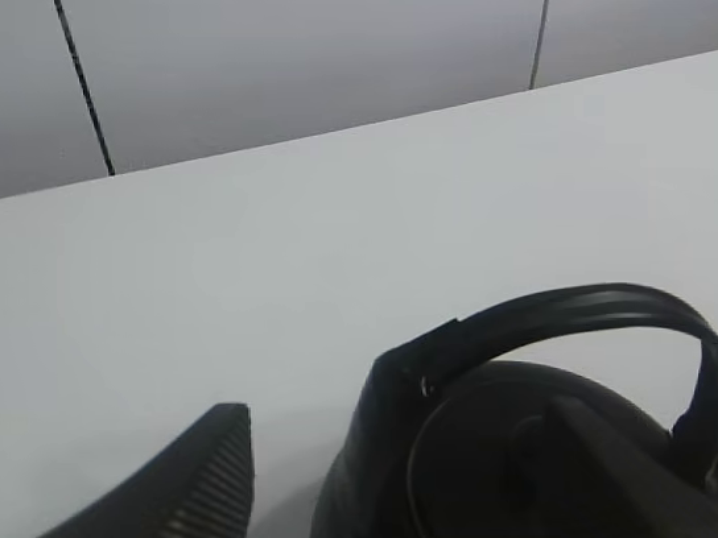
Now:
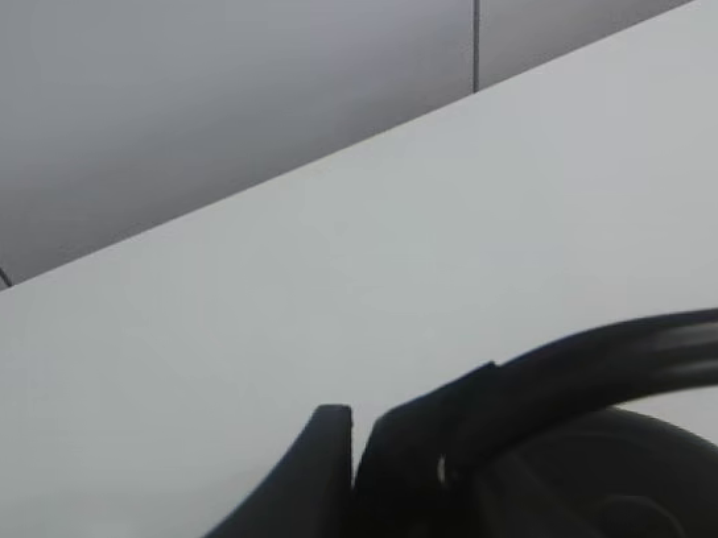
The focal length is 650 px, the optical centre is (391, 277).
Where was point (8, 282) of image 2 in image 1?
[110, 170]
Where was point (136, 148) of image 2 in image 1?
[245, 70]
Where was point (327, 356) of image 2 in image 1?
[395, 245]
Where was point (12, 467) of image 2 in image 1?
[124, 289]
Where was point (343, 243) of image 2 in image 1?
[413, 169]
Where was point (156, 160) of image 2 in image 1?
[258, 85]
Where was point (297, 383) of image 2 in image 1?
[368, 260]
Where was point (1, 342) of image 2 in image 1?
[114, 203]
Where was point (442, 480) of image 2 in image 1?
on the gripper
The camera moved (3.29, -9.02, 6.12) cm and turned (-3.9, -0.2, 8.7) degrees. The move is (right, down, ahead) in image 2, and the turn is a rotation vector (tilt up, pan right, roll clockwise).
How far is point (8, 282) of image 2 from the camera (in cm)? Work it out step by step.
Same point in image 1: (110, 170)
Lens distortion: small
With the camera's turn undone = (110, 170) rotated by (3.9, 0.2, -8.7) degrees = (93, 169)
Parallax in y = 169 − 282 = -113 px
Pixels from centre = 169 − 277 = -108 px
Depth = (focal length × move down − pixels from centre × move ahead) / parallax = (650 × (-9.02) − (-108) × 6.12) / (-113) = (-5863 − (-660.96)) / (-113) = -5202.04 / (-113) = 46.0 cm
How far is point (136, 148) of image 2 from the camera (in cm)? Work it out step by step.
Same point in image 1: (245, 70)
Lens distortion: small
With the camera's turn undone = (245, 70) rotated by (3.9, 0.2, -8.7) degrees = (210, 46)
Parallax in y = 46 − 148 = -102 px
Pixels from centre = 46 − 277 = -231 px
Depth = (focal length × move down − pixels from centre × move ahead) / parallax = (650 × (-9.02) − (-231) × 6.12) / (-102) = (-5863 − (-1413.72)) / (-102) = -4449.28 / (-102) = 43.6 cm
